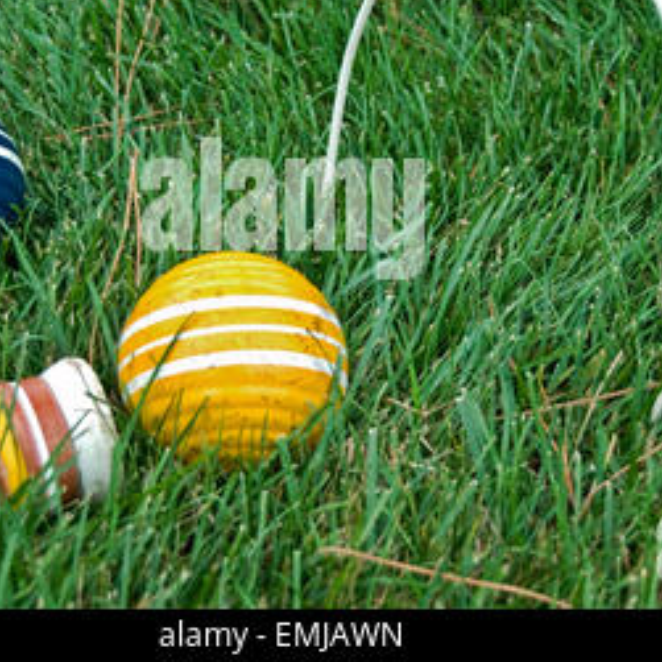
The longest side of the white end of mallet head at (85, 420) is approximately 2.1 inches.
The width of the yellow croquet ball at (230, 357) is 3.4 inches.
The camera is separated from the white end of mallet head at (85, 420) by 30.9 inches.
